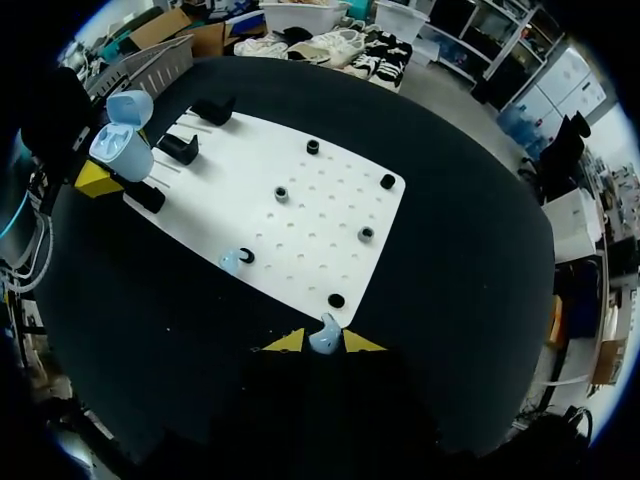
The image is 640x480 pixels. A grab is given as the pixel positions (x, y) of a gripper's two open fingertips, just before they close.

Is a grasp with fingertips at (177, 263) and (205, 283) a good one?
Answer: No

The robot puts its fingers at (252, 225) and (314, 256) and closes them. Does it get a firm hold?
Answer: No

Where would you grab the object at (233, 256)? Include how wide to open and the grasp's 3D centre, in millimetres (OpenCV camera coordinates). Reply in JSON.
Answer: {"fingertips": [[213, 249], [268, 283]], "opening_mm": 55, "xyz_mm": [-67, 12, 157]}

